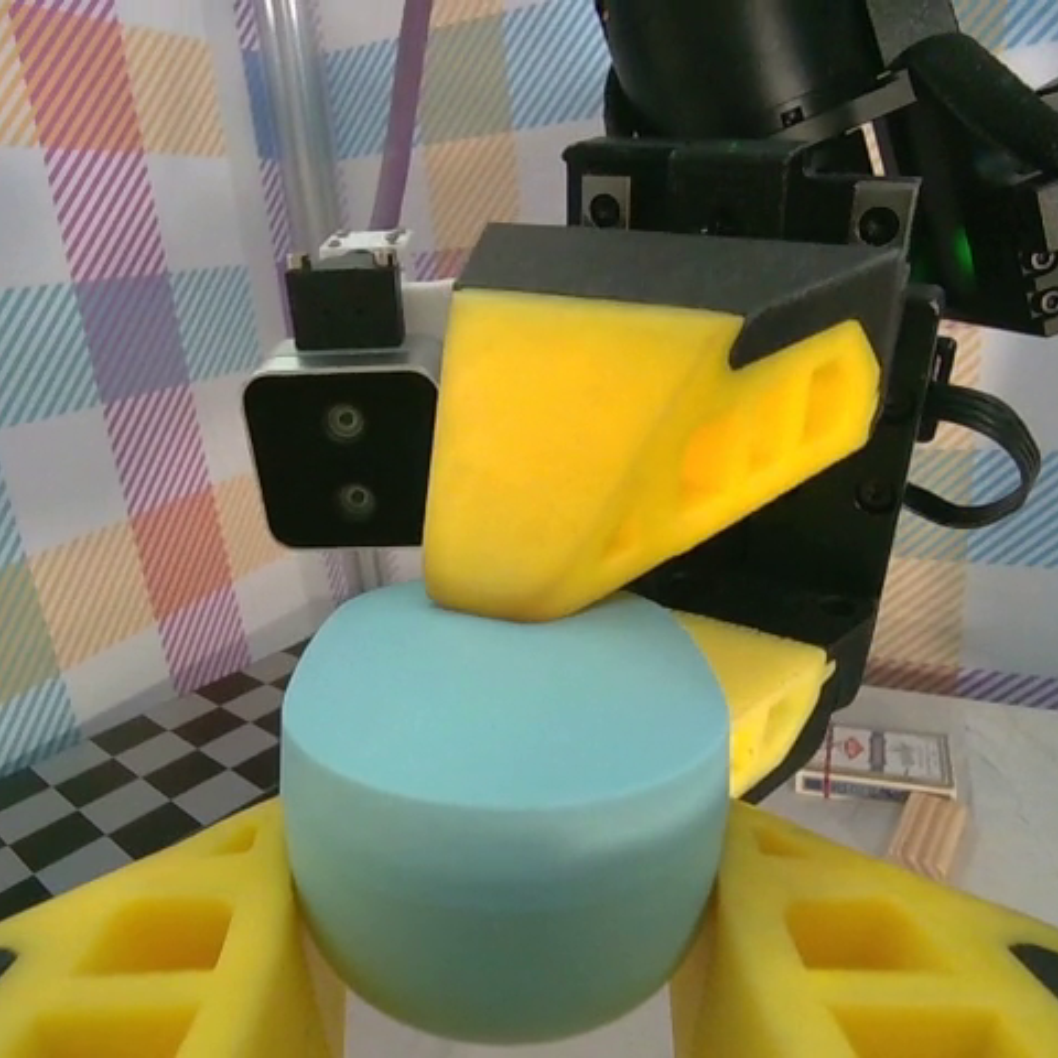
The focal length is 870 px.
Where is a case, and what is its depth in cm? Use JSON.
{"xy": [503, 838], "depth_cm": 5.9}
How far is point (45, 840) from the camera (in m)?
0.486
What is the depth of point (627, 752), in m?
0.064
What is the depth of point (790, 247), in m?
0.103
